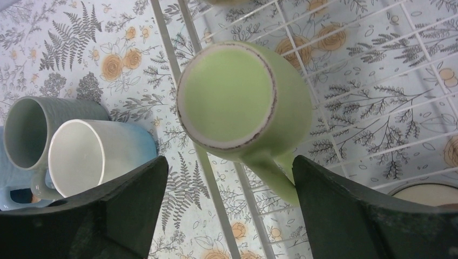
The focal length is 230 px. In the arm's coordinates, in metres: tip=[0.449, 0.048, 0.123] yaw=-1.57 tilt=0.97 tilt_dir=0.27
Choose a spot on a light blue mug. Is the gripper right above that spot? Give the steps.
Light blue mug: pixel (14, 177)
Going straight down, the gripper lands at: (270, 152)
Gap right in the image ~ -0.340 m
Gap up in the image ~ -0.037 m
Image right, in the arm's axes = (cos(yaw), sin(yaw)) = (cos(-1.57), sin(-1.57)) = (0.001, -1.000)
Image up, in the arm's axes = (-sin(yaw), cos(yaw)) = (1.000, 0.001)
Move = gap right * image right + gap up * image up = -0.340 * (0.001, -1.000) + (-0.037) * (1.000, 0.001) = (-0.037, 0.340) m
New position = tip + move = (0.449, 0.048) + (-0.037, 0.340) = (0.412, 0.388) m
Distance to move = sqrt((-0.037)**2 + 0.340**2) = 0.342 m
Lined up (within 0.02 m)? 0.342 >= 0.02, so no
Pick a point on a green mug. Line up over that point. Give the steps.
Green mug: pixel (243, 103)
Going straight down, the gripper lands at: (270, 152)
Gap right in the image ~ 0.021 m (measured in the arm's xy plane; from this camera angle, the point appears left of the landing spot)
Gap up in the image ~ 0.031 m
Image right, in the arm's axes = (cos(yaw), sin(yaw)) = (cos(-1.57), sin(-1.57)) = (0.001, -1.000)
Image up, in the arm's axes = (-sin(yaw), cos(yaw)) = (1.000, 0.001)
Move = gap right * image right + gap up * image up = 0.021 * (0.001, -1.000) + 0.031 * (1.000, 0.001) = (0.031, -0.021) m
New position = tip + move = (0.449, 0.048) + (0.031, -0.021) = (0.480, 0.027) m
Distance to move = sqrt(0.031**2 + (-0.021)**2) = 0.037 m
Lined up before moving (within 0.02 m)? 0.037 >= 0.02, so no
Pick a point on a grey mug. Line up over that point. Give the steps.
Grey mug: pixel (58, 108)
Going straight down, the gripper lands at: (270, 152)
Gap right in the image ~ -0.244 m
Gap up in the image ~ 0.054 m
Image right, in the arm's axes = (cos(yaw), sin(yaw)) = (cos(-1.57), sin(-1.57)) = (0.001, -1.000)
Image up, in the arm's axes = (-sin(yaw), cos(yaw)) = (1.000, 0.001)
Move = gap right * image right + gap up * image up = -0.244 * (0.001, -1.000) + 0.054 * (1.000, 0.001) = (0.054, 0.244) m
New position = tip + move = (0.449, 0.048) + (0.054, 0.244) = (0.503, 0.292) m
Distance to move = sqrt(0.054**2 + 0.244**2) = 0.250 m
Lined up before moving (within 0.02 m)? 0.250 >= 0.02, so no
